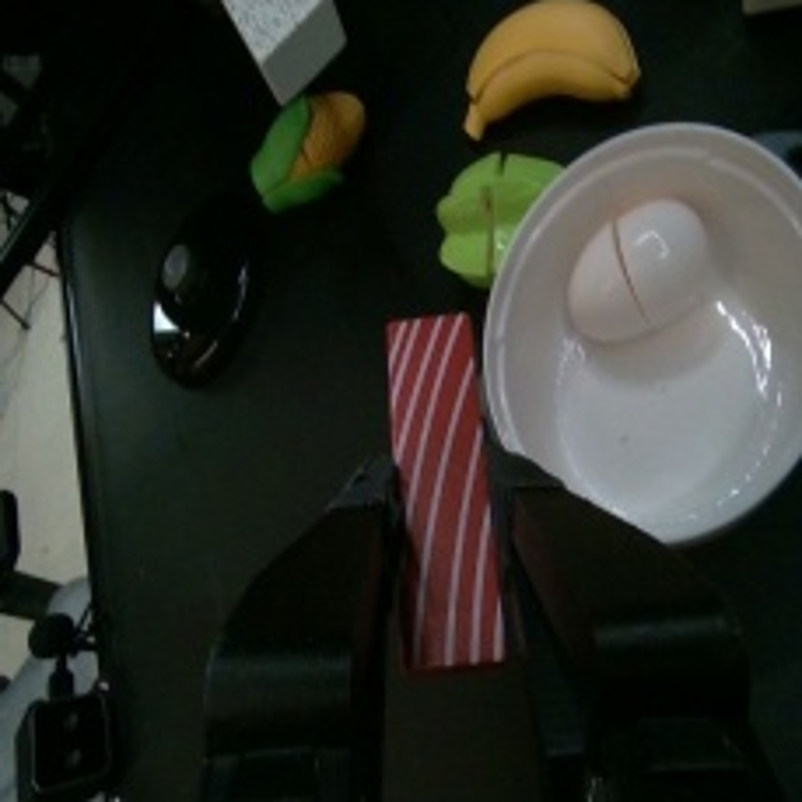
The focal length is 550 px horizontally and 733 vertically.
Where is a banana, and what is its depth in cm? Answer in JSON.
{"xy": [548, 54], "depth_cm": 27.2}
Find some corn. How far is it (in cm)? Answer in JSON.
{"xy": [309, 145], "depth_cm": 34.6}
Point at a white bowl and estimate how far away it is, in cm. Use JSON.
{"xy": [705, 390], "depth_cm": 21.7}
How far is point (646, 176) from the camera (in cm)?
21.1
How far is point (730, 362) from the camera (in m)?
0.21
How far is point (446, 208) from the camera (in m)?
0.27
